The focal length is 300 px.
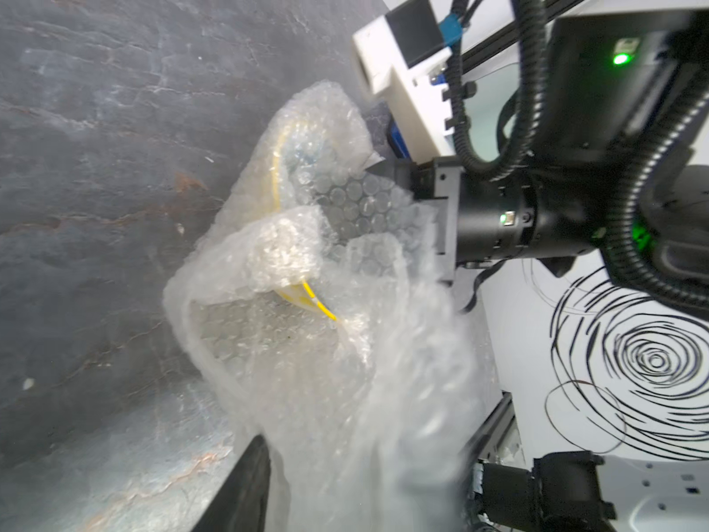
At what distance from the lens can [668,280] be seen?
0.163 meters

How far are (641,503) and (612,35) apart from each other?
1.222ft

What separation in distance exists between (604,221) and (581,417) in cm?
56.4

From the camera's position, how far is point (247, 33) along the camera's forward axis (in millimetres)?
231

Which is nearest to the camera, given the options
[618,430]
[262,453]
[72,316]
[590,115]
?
[262,453]

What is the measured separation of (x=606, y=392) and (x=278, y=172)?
687mm

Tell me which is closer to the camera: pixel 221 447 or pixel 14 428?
pixel 14 428

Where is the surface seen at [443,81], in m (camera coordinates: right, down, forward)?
(0.052, -0.103, 0.185)

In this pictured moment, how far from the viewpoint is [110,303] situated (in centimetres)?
12.9

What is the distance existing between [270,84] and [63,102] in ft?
0.501

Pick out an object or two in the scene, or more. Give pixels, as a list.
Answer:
- cream bowl (306,298)

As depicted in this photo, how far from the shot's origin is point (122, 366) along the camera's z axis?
0.422 ft

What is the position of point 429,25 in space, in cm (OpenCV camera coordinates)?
(4.0, -12.4, 16.9)

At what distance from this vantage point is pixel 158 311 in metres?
0.145

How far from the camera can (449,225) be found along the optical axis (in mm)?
160

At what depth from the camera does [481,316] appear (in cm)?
63.6

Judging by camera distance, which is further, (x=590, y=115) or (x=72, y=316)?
(x=590, y=115)

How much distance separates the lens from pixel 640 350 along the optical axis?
0.553 m
